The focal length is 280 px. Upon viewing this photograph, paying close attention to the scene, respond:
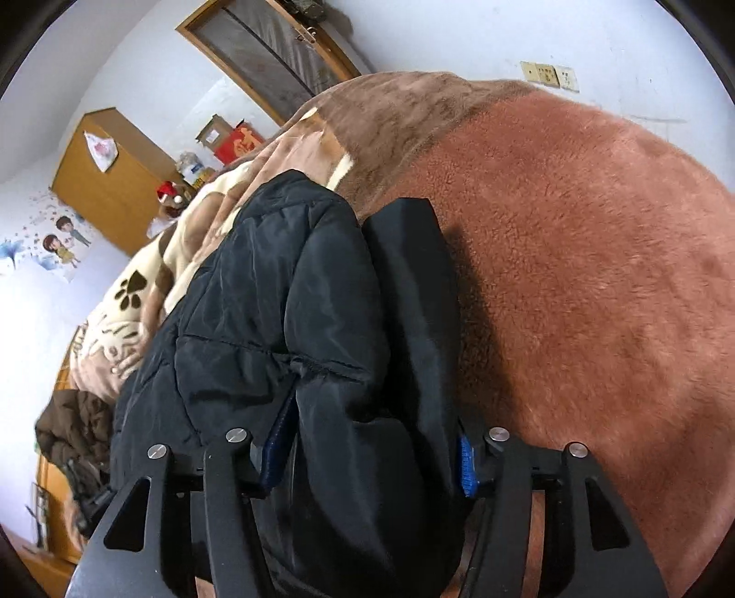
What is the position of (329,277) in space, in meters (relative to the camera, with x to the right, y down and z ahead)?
(-0.013, -0.011, 0.098)

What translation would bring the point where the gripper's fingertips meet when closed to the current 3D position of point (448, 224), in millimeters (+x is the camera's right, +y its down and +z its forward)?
(46, -85, 22)

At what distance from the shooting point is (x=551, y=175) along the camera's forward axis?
0.377 ft

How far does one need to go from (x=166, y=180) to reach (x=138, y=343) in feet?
6.128

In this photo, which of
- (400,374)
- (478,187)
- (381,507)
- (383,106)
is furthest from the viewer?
(383,106)

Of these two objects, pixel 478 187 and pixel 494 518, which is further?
pixel 478 187

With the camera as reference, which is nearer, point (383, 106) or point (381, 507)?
point (381, 507)

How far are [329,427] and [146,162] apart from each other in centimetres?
260.6

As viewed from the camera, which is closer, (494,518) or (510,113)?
(494,518)

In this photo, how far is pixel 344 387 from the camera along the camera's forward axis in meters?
0.085

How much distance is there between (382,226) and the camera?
0.116m

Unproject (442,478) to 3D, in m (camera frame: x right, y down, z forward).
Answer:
(0.024, 0.052, 0.074)

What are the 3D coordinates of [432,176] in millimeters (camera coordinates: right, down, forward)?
(46, -91, 176)

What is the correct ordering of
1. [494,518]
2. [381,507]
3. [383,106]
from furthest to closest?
[383,106]
[381,507]
[494,518]

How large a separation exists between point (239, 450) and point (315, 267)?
67mm

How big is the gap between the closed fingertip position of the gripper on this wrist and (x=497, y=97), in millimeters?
247

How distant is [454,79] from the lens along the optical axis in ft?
0.826

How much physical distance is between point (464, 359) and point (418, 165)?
149 mm

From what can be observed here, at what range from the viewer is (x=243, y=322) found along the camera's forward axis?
124mm

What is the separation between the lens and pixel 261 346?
0.397ft

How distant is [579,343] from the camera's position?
0.088 metres

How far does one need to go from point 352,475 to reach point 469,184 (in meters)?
0.160

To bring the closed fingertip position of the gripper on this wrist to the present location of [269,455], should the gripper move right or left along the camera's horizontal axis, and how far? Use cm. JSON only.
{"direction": "left", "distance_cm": 2.8}

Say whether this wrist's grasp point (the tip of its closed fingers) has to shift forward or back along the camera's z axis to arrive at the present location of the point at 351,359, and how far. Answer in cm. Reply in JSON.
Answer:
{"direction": "back", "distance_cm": 4.0}

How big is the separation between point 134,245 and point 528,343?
282.3cm

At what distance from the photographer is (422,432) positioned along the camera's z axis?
0.274 ft

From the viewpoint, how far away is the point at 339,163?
34.4 cm
